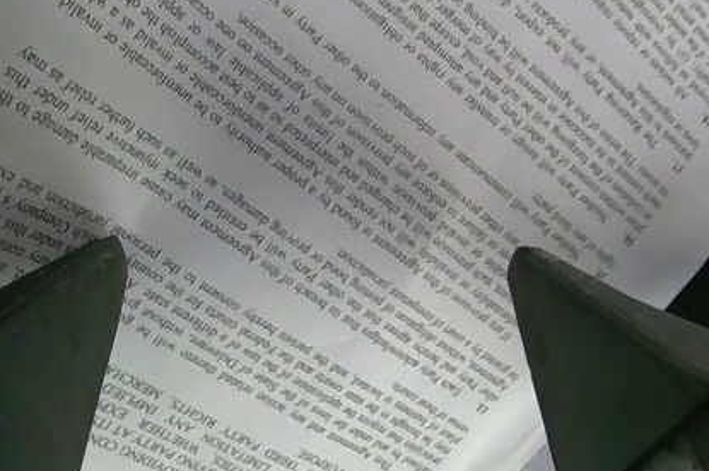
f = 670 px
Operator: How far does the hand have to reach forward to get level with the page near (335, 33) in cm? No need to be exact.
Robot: 4 cm
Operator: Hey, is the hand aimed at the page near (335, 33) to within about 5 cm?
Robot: yes
